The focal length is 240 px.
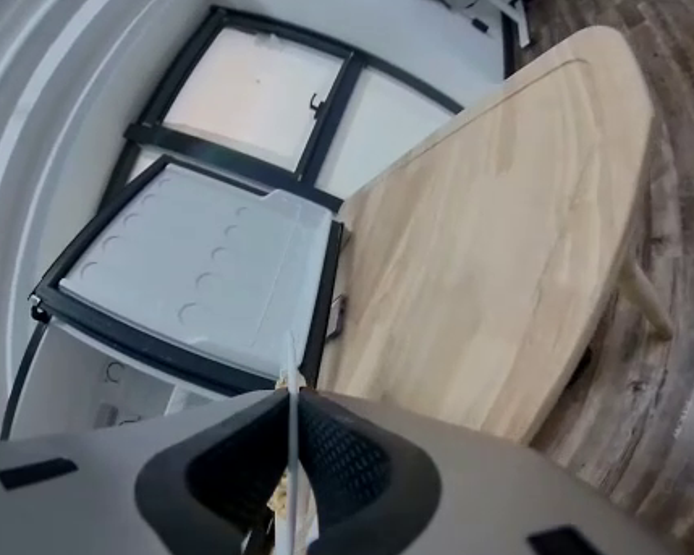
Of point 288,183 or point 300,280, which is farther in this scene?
point 288,183

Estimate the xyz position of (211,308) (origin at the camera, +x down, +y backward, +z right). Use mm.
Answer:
(48, -329, -202)

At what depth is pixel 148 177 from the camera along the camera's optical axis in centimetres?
37.0

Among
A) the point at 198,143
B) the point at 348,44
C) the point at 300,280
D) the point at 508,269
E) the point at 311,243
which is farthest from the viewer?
the point at 348,44

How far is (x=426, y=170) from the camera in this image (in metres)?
0.338

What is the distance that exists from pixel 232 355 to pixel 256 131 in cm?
109.1

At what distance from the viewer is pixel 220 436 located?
0.194 ft

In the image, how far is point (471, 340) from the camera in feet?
0.583

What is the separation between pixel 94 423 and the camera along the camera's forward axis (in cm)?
31.4

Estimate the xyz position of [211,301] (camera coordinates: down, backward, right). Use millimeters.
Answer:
(39, -334, -205)

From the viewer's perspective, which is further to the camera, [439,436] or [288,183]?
[288,183]

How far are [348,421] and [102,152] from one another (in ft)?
4.354

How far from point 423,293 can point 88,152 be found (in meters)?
1.261

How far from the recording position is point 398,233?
0.356 metres

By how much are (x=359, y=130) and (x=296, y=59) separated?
0.532 meters

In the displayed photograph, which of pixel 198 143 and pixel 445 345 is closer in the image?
pixel 445 345

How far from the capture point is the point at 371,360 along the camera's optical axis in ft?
0.974

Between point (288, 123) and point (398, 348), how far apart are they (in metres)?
1.166

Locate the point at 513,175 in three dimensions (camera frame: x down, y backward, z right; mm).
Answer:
(-84, -186, 144)

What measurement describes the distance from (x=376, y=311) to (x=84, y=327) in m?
0.408

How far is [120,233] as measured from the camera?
0.985 ft

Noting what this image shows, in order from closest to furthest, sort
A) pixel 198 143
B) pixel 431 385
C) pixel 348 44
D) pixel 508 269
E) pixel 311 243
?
1. pixel 508 269
2. pixel 431 385
3. pixel 311 243
4. pixel 198 143
5. pixel 348 44

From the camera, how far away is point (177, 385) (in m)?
0.309
